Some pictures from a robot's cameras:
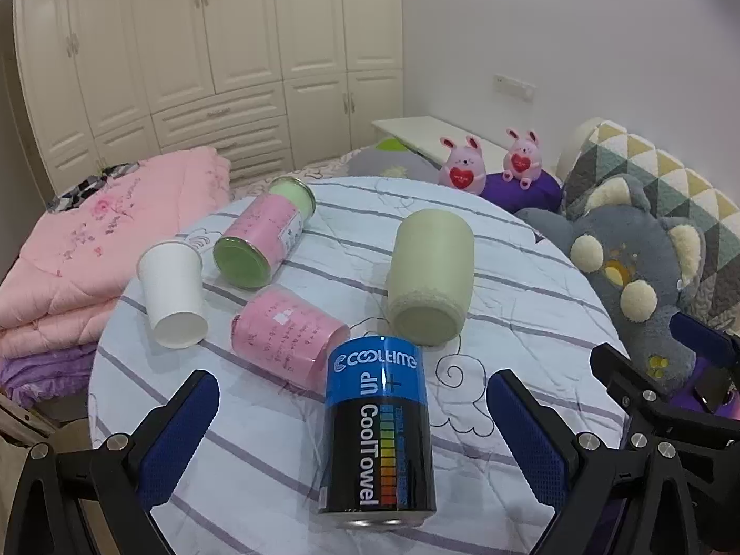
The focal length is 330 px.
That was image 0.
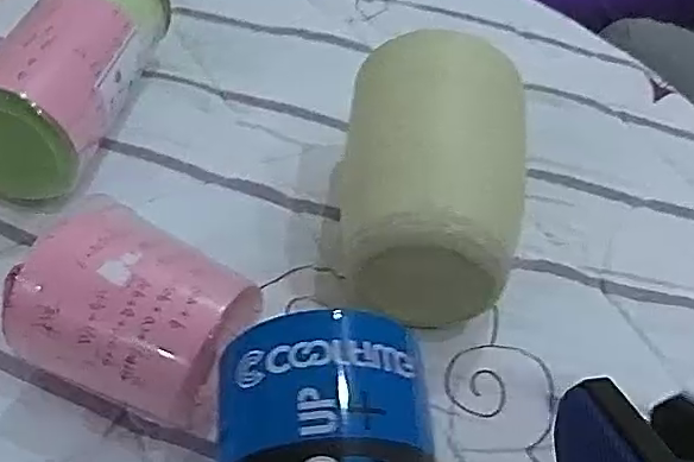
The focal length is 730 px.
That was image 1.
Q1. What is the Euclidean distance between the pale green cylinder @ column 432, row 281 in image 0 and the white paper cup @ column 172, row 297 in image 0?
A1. around 212 millimeters

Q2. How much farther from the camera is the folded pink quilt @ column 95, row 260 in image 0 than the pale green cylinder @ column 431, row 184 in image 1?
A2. 409 millimeters

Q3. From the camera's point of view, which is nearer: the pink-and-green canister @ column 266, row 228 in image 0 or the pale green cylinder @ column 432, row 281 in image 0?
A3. the pale green cylinder

